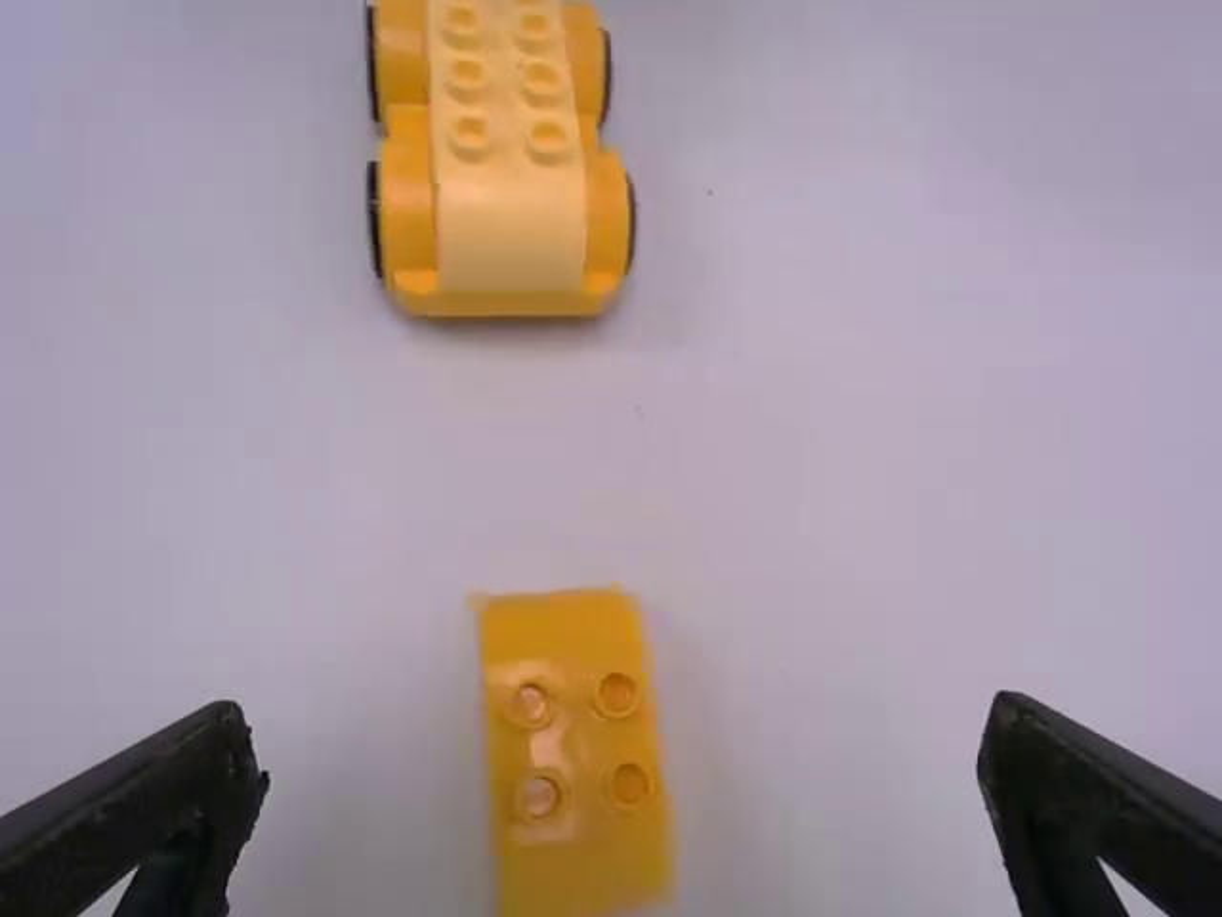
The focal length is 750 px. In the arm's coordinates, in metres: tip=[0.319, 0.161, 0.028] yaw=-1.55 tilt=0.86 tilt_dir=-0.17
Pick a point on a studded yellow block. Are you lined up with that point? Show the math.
Studded yellow block: at (577, 757)
Spot straight below the gripper: (569, 749)
Error right in the image: about 0.001 m
Error up in the image: about -0.002 m
Image right, in the arm's axes = (cos(yaw), sin(yaw)) = (cos(-1.55), sin(-1.55)) = (0.021, -1.000)
Image up, in the arm's axes = (-sin(yaw), cos(yaw)) = (1.000, 0.021)
Move = error right * image right + error up * image up = 0.001 * (0.021, -1.000) + (-0.002) * (1.000, 0.021) = (-0.002, -0.001) m
New position = tip + move = (0.319, 0.161) + (-0.002, -0.001) = (0.317, 0.160) m
Distance to move = sqrt((-0.002)^2 + (-0.001)^2) = 0.002 m
Lined up (within 0.02 m)? 0.002 < 0.02, so yes
